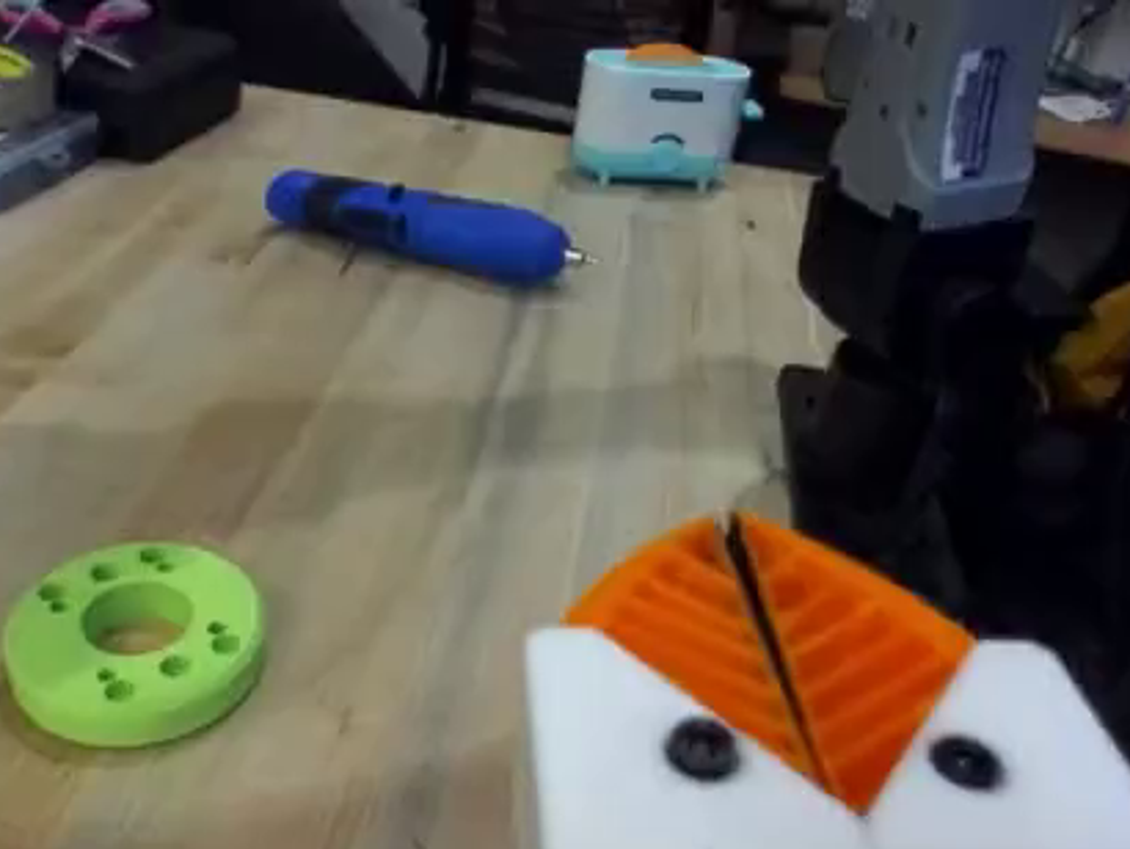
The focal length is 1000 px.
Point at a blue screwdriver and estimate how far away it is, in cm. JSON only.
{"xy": [502, 243], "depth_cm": 63.1}
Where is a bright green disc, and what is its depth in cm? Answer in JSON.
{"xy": [111, 693], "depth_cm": 33.2}
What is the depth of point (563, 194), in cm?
80.0
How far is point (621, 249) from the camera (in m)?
0.720
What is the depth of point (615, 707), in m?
0.119
